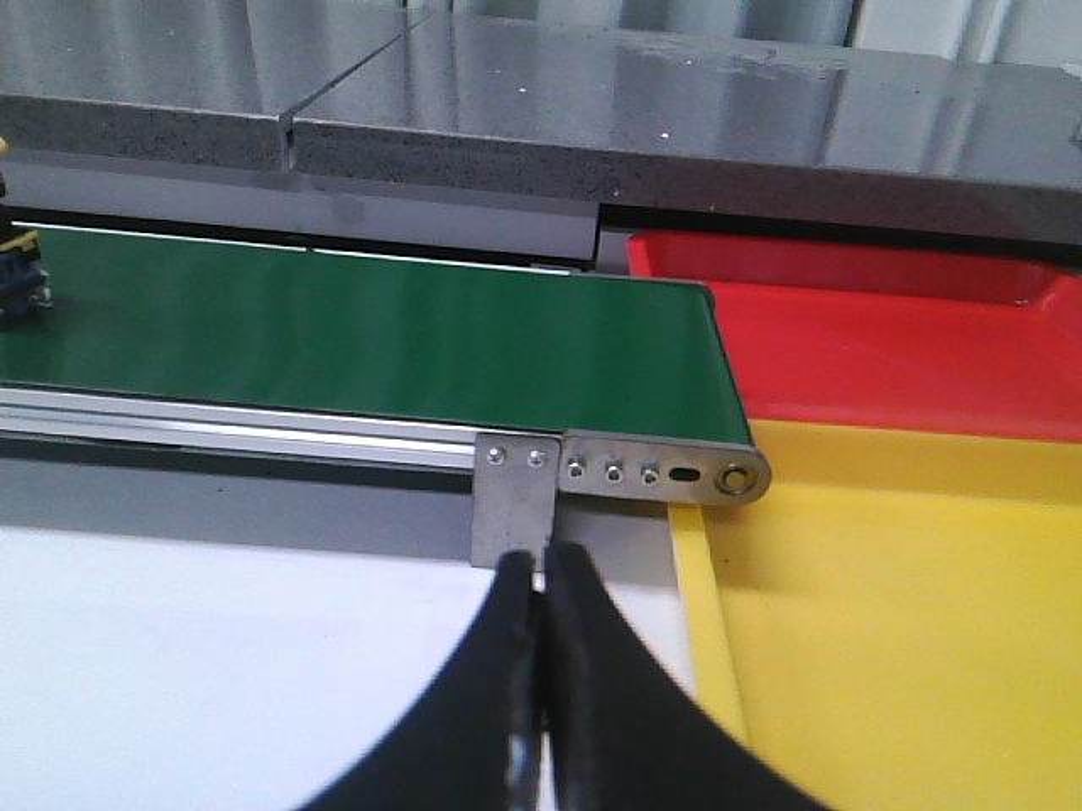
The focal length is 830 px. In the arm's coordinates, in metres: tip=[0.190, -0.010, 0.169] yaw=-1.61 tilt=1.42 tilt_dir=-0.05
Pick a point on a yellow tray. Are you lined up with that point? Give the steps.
Yellow tray: pixel (895, 609)
Going straight down, the gripper lands: below the picture
Offset right in the picture ≈ 0.151 m
Offset up in the picture ≈ 0.169 m
Picture right, in the arm's axes = (cos(yaw), sin(yaw)) = (cos(-1.61), sin(-1.61)) = (-0.039, -0.999)
Picture up, in the arm's axes = (-sin(yaw), cos(yaw)) = (0.999, -0.039)
Move = offset right × picture right + offset up × picture up = 0.151 × (-0.039, -0.999) + 0.169 × (0.999, -0.039) = (0.163, -0.157) m
Target = tip + move = (0.190, -0.010) + (0.163, -0.157) = (0.353, -0.167) m
Distance to move = √(0.163² + (-0.157)²) = 0.226 m
Lined up (within 0.02 m)? 0.226 ≥ 0.02, so no
